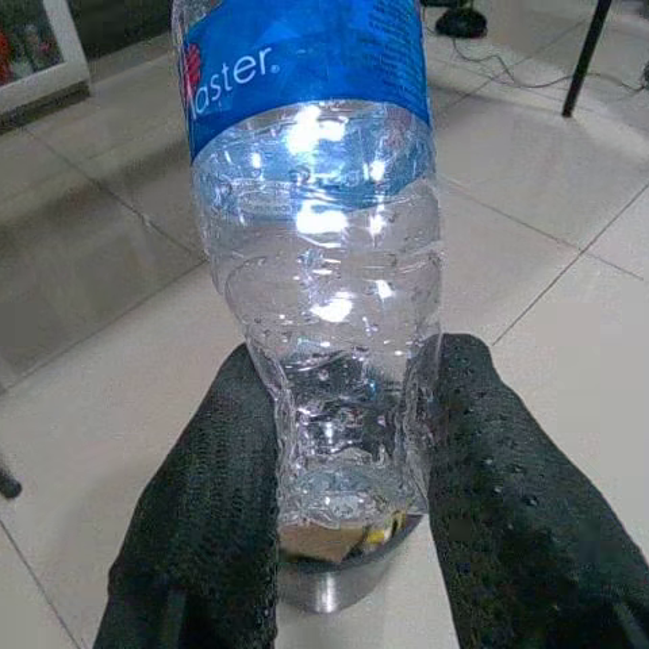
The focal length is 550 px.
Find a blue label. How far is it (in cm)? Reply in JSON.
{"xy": [257, 57], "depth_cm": 7.9}
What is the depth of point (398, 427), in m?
0.09
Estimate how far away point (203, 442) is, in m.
0.07
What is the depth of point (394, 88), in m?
0.08
